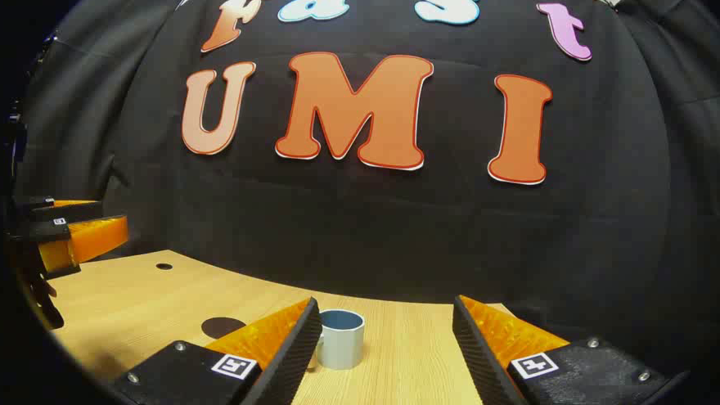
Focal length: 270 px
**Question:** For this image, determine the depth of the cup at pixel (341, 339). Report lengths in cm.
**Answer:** roughly 32.1 cm

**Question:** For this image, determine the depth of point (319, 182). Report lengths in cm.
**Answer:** roughly 64.1 cm

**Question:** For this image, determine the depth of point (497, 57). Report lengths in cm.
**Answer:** roughly 52.2 cm

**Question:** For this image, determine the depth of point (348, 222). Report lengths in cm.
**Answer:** roughly 64.4 cm

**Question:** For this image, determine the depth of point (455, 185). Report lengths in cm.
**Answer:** roughly 58.4 cm

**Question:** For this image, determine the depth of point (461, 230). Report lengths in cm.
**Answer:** roughly 59.9 cm

